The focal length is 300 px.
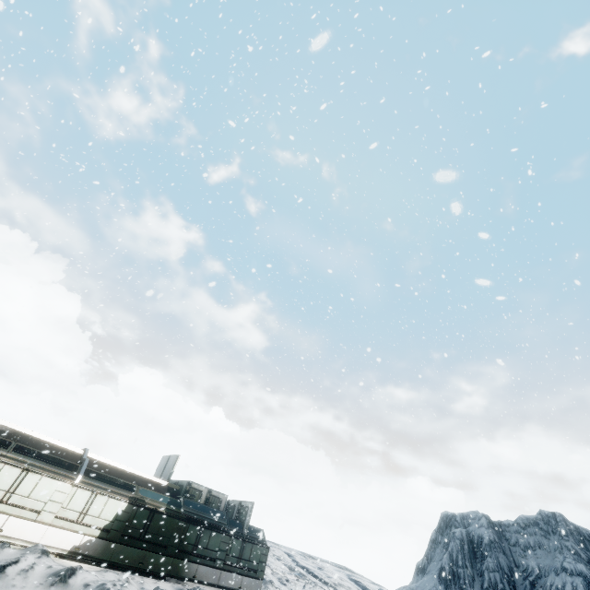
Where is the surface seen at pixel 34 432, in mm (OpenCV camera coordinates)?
(-15863, 8395, 17969)

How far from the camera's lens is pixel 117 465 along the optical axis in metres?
20.1

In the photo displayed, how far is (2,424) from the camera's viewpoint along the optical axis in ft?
56.4

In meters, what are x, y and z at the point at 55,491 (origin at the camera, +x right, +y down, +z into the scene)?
(-12.52, 10.30, 15.44)

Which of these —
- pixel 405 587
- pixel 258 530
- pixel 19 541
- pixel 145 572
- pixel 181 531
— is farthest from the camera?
pixel 405 587

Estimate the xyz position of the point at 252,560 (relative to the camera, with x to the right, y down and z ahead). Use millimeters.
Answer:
(-3011, 18615, 20719)

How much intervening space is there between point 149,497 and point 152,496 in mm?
232

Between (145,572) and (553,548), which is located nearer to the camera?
(145,572)

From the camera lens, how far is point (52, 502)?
15.2m

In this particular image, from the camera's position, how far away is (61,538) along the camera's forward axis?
1494 centimetres

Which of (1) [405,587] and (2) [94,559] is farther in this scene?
(1) [405,587]

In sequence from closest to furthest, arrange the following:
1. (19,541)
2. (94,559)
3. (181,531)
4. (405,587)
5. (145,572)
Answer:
1. (19,541)
2. (94,559)
3. (145,572)
4. (181,531)
5. (405,587)

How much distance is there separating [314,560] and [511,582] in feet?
119

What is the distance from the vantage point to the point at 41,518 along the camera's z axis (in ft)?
48.4

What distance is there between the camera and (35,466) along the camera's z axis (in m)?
15.6

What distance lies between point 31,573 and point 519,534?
36.8m

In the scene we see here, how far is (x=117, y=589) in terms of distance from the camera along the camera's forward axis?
1220 centimetres

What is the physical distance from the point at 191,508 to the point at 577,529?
34558mm

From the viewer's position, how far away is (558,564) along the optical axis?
21625mm

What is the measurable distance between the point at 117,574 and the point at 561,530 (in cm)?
3582

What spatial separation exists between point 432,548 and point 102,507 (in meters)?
33.1

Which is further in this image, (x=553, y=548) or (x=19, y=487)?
(x=553, y=548)

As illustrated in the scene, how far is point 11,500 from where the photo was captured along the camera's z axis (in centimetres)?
1431
